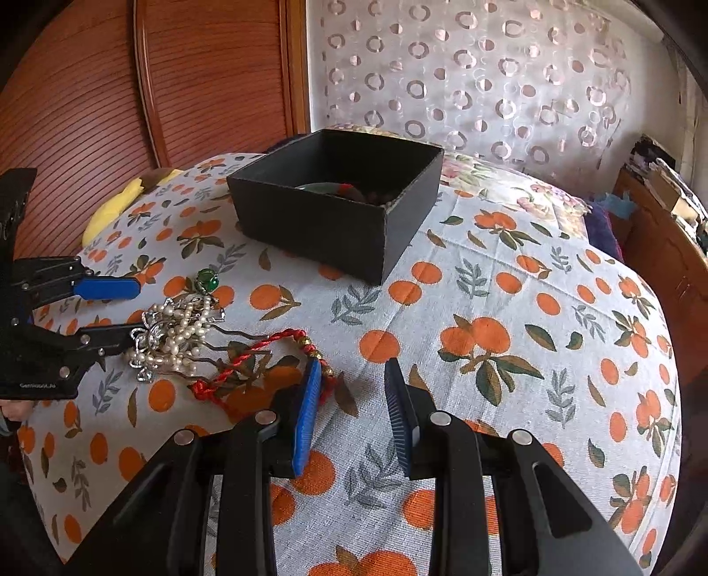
The point at (488, 171) sits 37.8 in from the camera.
The photo places the box at (350, 188) at a depth of 8.3 in.
The scene depth at the green bead at (207, 279) is 6.6 in.
